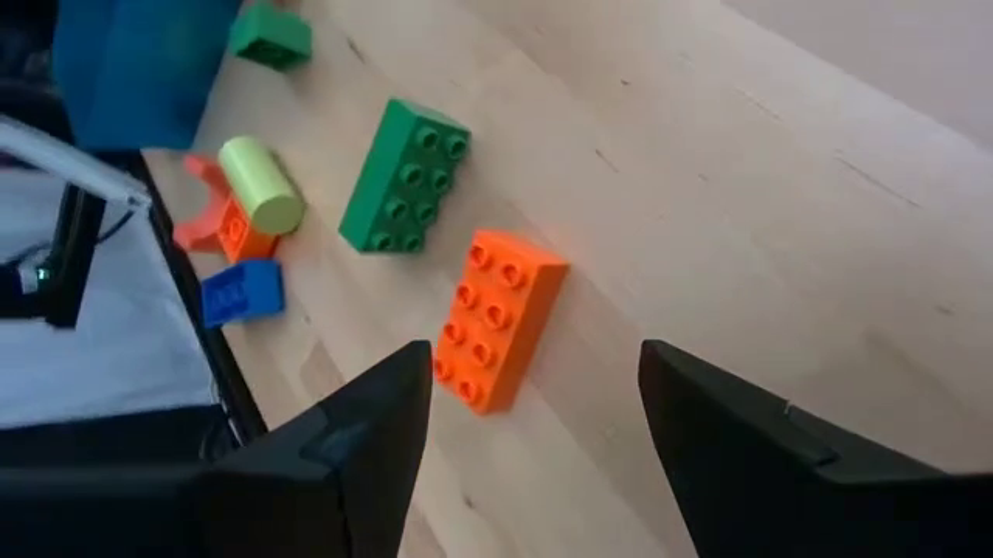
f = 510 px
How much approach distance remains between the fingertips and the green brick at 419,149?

Around 111 mm forward.

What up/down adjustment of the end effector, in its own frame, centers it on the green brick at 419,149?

Go 33 mm up.

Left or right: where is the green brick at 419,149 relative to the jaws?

Going by the photo, left.

